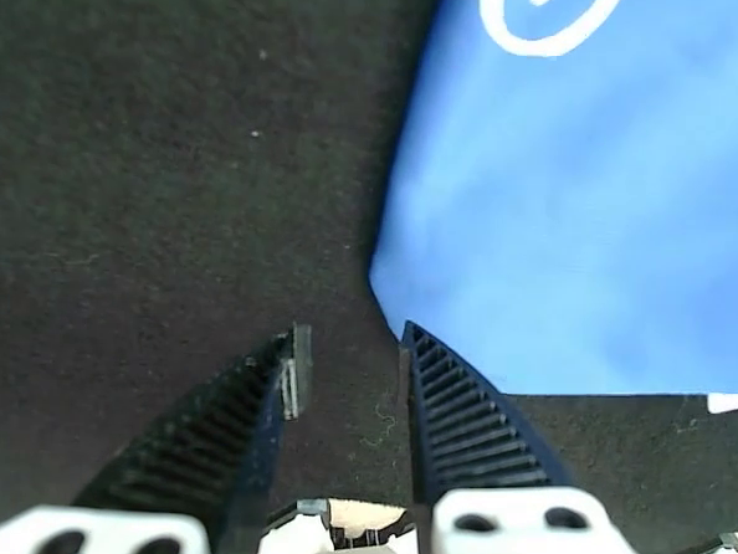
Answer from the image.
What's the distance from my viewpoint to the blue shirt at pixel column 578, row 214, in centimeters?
16.0 cm.
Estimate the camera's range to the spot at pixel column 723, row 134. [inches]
5.9 in.
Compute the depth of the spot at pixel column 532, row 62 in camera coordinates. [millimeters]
133 mm.
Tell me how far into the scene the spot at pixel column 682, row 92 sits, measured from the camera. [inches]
5.6 in.
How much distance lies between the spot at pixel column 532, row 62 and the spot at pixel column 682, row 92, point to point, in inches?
1.6 in.
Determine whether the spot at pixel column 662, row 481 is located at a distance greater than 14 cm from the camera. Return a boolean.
True
